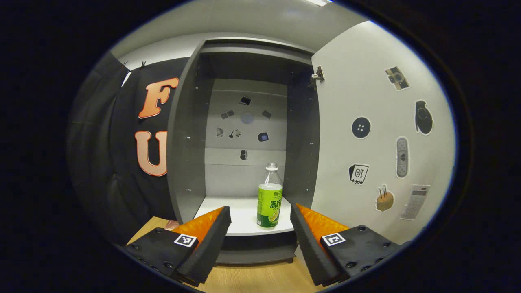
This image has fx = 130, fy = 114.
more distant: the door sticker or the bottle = bottle
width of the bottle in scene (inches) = 2
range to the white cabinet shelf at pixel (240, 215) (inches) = 14
